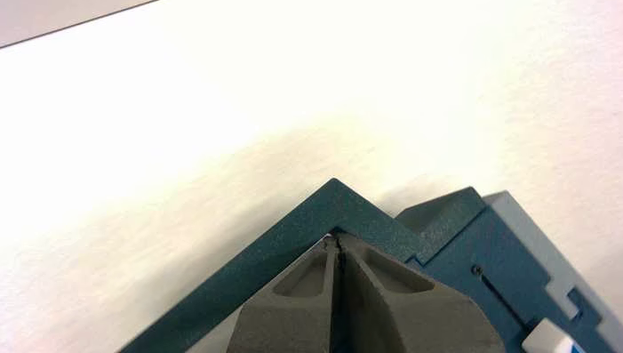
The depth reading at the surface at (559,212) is 24.0 cm.
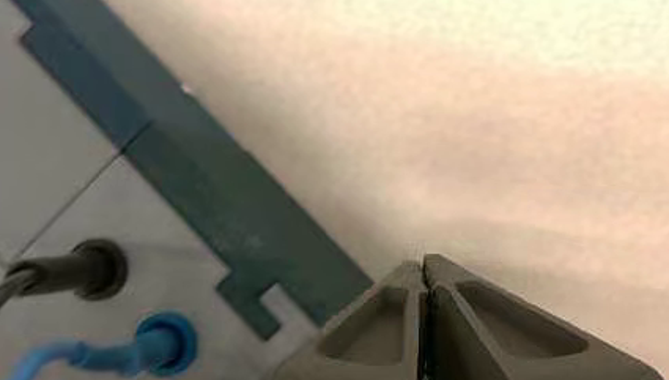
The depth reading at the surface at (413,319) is 10.3 cm.
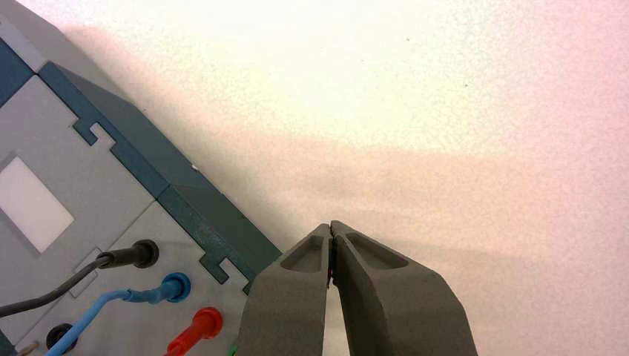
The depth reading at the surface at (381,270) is 8.7 cm.
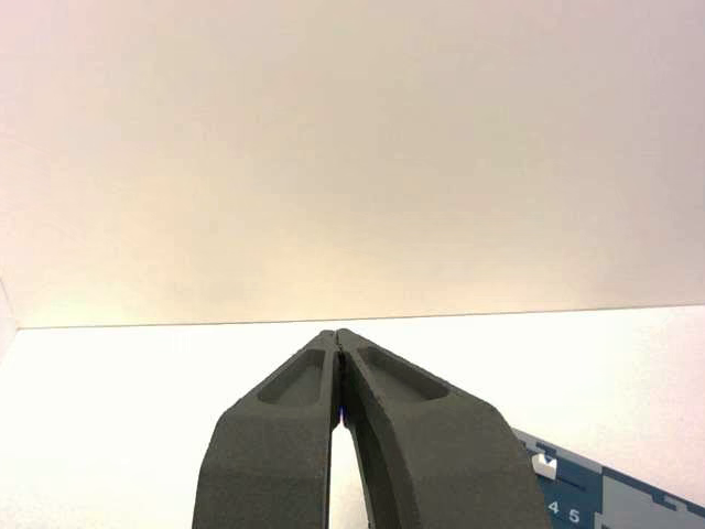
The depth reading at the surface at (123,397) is 50.5 cm.
